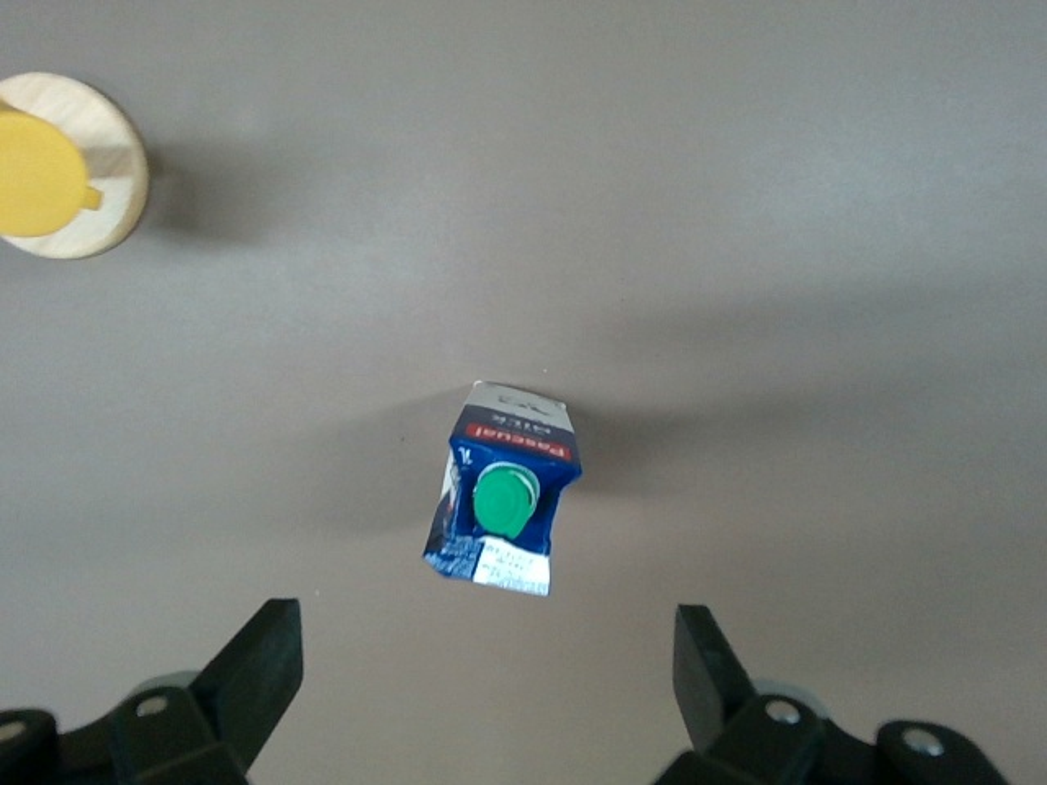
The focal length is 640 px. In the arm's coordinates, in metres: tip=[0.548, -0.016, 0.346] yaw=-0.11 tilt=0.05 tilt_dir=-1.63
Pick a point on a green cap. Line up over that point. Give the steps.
Green cap: at (507, 486)
Spot straight below the gripper: (507, 482)
Error right in the image ≈ 0.000 m
Error up in the image ≈ -0.001 m
Image right, in the arm's axes = (cos(yaw), sin(yaw)) = (cos(-0.11), sin(-0.11)) = (0.994, -0.110)
Image up, in the arm's axes = (-sin(yaw), cos(yaw)) = (0.110, 0.994)
Move = error right · image right + error up · image up = 0.000 · (0.994, -0.110) + (-0.001) · (0.110, 0.994) = (0.000, -0.001) m
Goal = tip + move = (0.548, -0.016) + (0.000, -0.001) = (0.548, -0.017) m
Distance to move = √(0.000² + (-0.001)²) = 0.001 m
Lined up already (within 0.02 m)? 0.001 < 0.02, so yes
